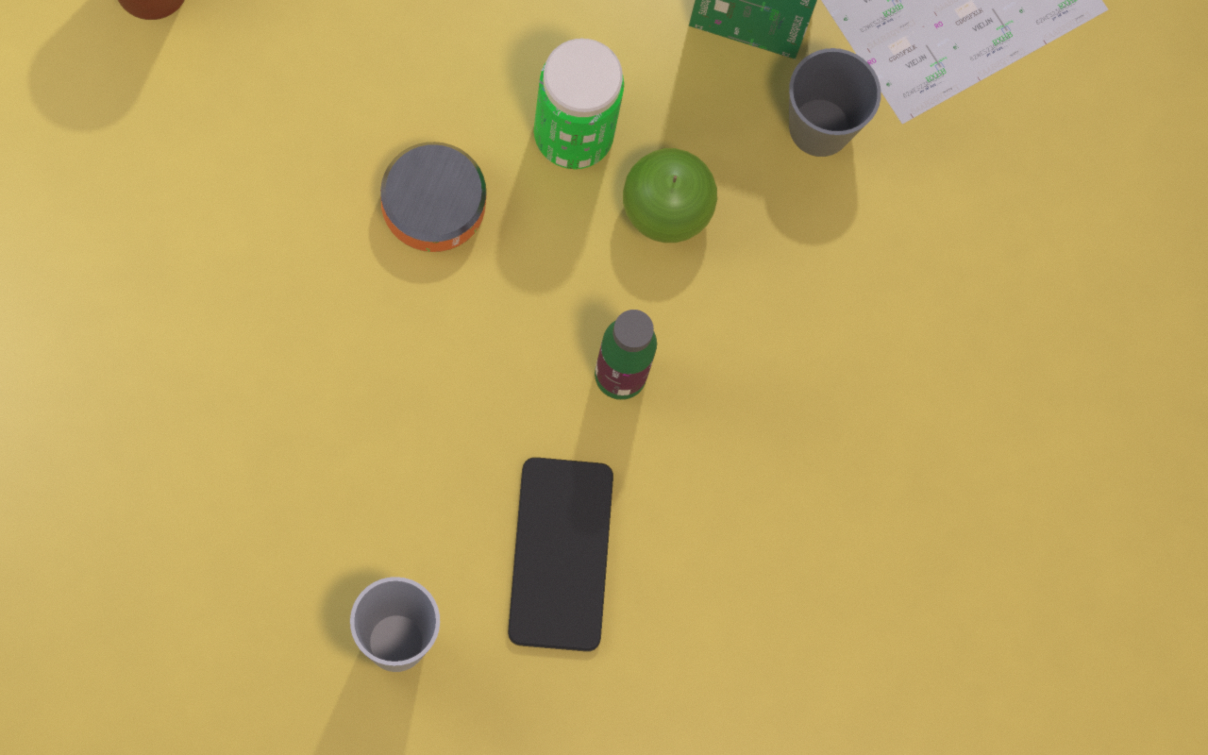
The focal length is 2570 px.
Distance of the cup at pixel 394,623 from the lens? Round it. 2.0 m
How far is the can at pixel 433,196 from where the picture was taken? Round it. 2.1 m
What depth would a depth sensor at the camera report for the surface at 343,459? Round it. 2.0 m
